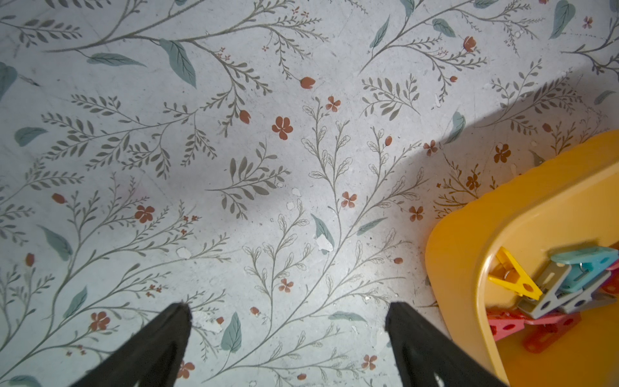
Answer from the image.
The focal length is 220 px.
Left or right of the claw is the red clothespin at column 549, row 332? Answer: Right.
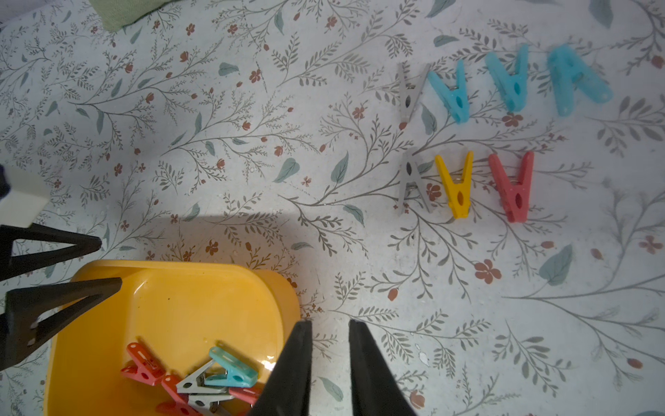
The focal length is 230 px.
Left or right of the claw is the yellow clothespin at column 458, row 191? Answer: Right.
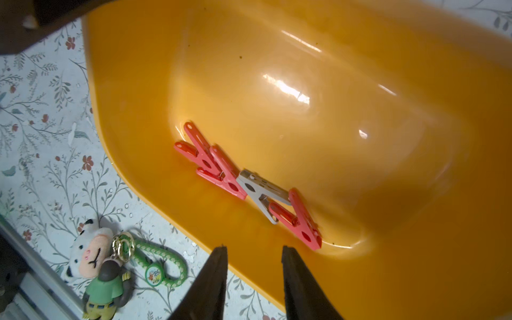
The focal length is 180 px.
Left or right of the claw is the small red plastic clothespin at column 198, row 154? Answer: Left.
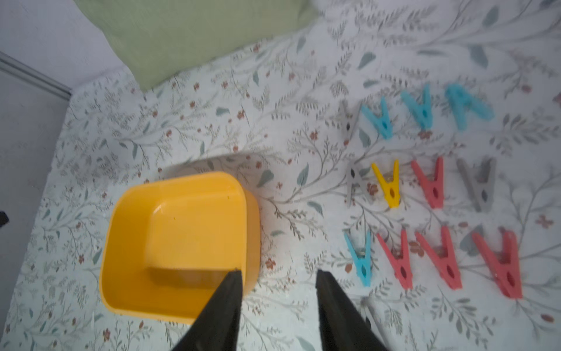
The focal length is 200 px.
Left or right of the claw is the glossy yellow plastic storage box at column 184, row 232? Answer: Left.
